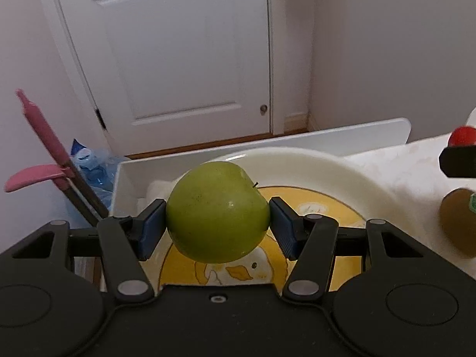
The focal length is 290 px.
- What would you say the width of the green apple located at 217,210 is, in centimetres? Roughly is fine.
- 5 cm.
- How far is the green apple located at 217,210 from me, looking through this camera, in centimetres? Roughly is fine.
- 12 cm.
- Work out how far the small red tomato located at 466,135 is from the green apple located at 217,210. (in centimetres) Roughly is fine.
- 15 cm.
